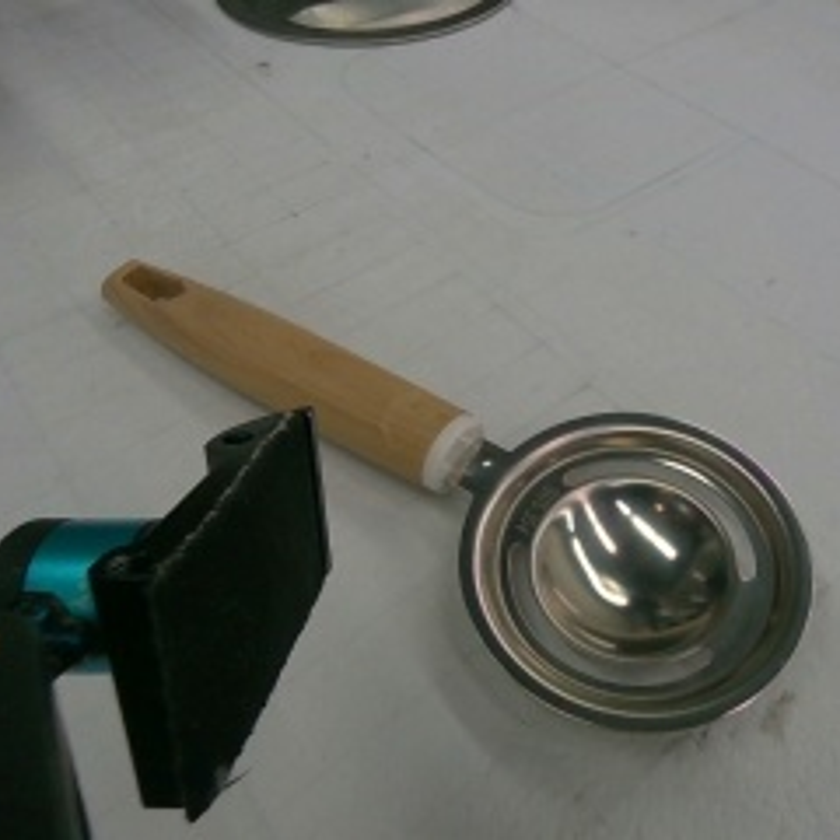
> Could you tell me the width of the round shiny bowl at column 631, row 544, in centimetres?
7.2 cm
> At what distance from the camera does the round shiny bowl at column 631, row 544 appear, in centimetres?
16.5 cm
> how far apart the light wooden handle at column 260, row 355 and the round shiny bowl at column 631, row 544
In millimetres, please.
100 mm
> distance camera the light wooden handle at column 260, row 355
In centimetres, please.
18.5 cm
